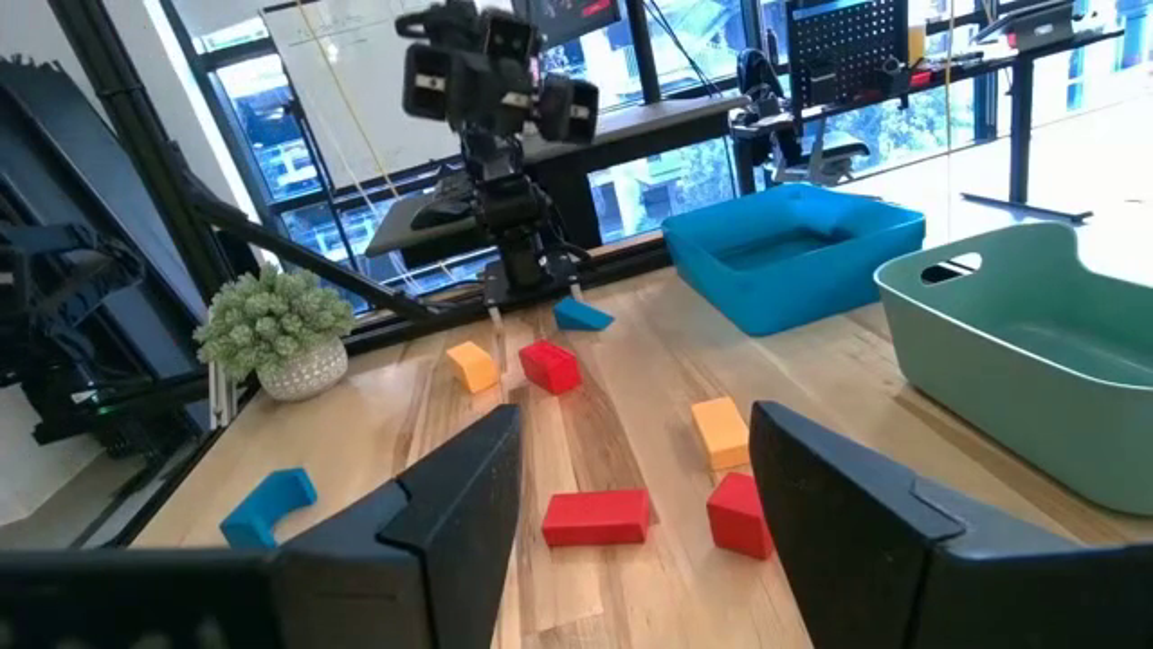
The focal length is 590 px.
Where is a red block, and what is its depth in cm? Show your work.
Pixel: (595, 516)
Endpoints: (544, 519), (647, 516)
Apparent size = √((647 - 544)² + (519 - 516)²) = 103 px
True size ≈ 6.1 cm
Distance from the camera = focal length × true size / apparent size = 590 × 6.1 / 103 = 34.9 cm
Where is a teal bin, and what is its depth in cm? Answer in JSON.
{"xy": [1063, 408], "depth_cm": 26.3}
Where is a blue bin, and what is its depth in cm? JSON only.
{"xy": [770, 228], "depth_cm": 74.2}
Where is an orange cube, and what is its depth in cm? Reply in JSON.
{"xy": [474, 366], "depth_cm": 55.8}
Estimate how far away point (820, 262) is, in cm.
50.2
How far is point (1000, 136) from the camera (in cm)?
336.1
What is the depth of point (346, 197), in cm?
303.4
